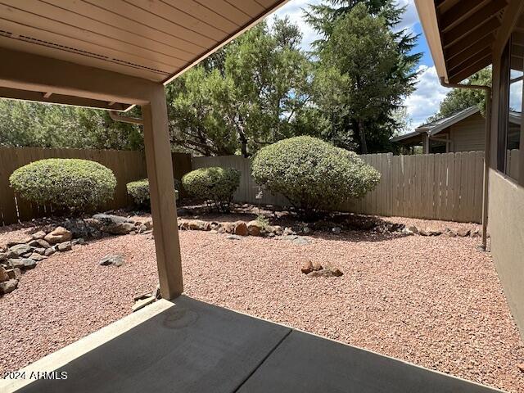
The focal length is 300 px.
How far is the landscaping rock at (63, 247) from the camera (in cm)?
502.0
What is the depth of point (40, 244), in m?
4.926
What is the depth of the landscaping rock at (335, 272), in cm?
365.6
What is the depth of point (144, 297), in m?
3.367
